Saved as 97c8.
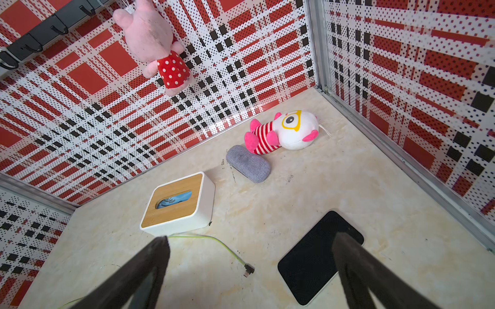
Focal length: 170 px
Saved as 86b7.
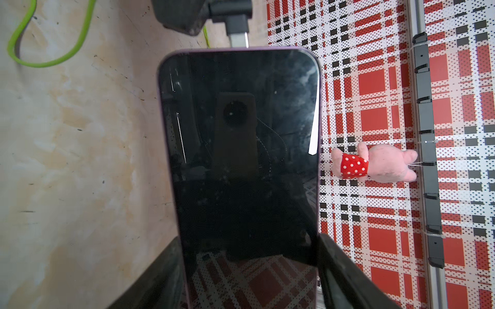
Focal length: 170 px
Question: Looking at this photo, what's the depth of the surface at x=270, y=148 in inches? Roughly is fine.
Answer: Its depth is about 3in.

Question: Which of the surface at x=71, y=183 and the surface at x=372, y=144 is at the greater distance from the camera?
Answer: It would be the surface at x=372, y=144.

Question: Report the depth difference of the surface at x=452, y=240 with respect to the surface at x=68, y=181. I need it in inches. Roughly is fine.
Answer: The gap is 12in.

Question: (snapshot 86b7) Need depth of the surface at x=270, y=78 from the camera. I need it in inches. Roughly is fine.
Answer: About 3in from the camera.

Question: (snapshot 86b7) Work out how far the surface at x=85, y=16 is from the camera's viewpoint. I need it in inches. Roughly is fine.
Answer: Close to 7in.

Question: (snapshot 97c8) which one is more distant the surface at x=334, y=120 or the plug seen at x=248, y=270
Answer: The surface at x=334, y=120 is farther.

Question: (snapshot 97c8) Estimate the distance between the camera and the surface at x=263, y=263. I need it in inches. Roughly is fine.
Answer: 13in from the camera.

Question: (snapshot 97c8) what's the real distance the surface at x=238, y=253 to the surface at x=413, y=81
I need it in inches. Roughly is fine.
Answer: 18in

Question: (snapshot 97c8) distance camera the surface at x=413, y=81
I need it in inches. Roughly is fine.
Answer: The camera is 12in from the surface at x=413, y=81.

